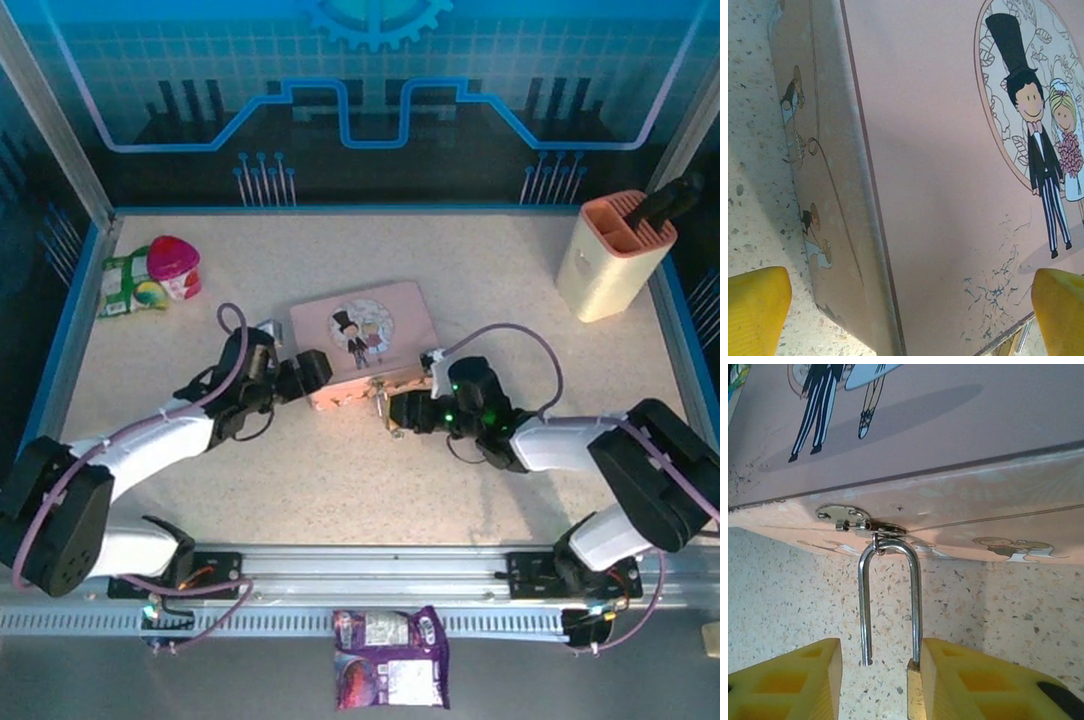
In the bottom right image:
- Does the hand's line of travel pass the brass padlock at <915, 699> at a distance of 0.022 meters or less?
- No
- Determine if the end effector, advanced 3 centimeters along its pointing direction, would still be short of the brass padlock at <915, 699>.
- No
